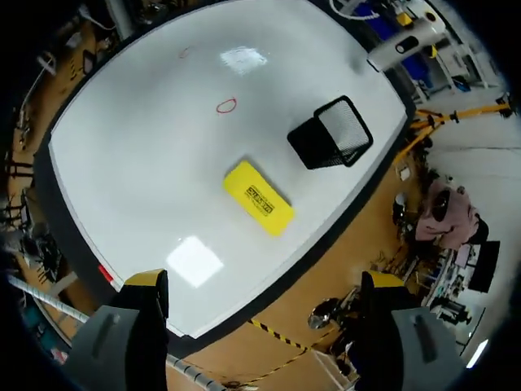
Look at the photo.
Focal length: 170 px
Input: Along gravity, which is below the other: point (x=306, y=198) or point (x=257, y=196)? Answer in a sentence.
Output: Point (x=306, y=198) is lower.
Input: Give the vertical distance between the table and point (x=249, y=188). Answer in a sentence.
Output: It's 2.3cm up.
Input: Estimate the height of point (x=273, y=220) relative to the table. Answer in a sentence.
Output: Its height is 2.5cm.
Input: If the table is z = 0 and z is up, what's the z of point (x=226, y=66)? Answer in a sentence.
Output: Its height is 0.0cm.
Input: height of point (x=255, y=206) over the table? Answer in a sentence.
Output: It's 2.4cm up.
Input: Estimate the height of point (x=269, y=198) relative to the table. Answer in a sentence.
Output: Its height is 2.4cm.
